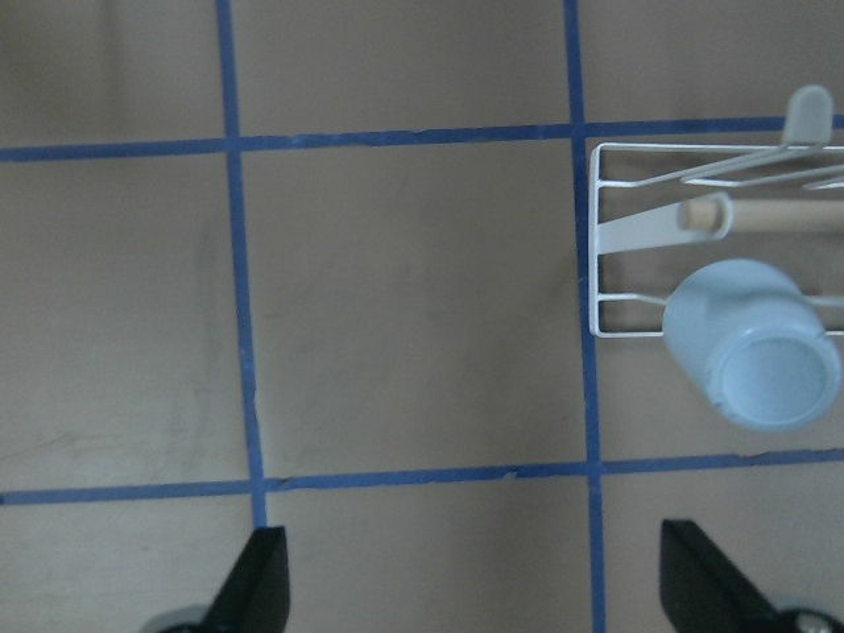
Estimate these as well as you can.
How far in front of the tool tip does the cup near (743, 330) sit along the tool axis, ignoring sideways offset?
The cup near (743, 330): 4.8 inches.
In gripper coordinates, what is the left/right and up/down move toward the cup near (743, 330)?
You'd move 5.2 inches right and 1.5 inches up.
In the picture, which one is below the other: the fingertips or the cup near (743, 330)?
In the picture, the fingertips are below the cup near (743, 330).
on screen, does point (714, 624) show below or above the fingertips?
Point (714, 624) appears below the fingertips in the photo.
